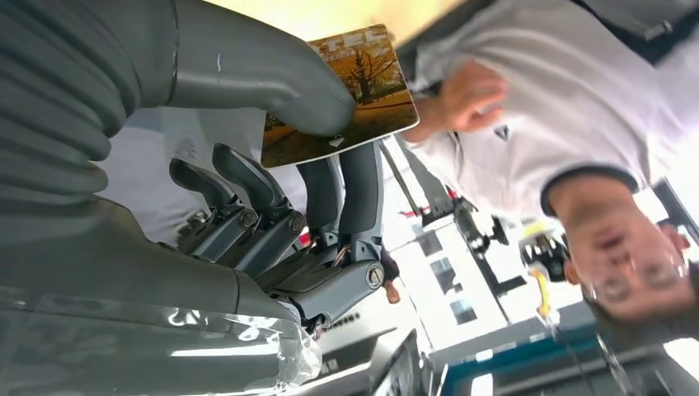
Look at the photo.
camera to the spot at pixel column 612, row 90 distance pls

598 mm

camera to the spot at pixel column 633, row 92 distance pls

592 mm

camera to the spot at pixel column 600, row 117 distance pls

609 mm

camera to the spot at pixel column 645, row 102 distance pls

591 mm

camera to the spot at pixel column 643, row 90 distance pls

591 mm

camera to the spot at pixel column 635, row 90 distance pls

592 mm

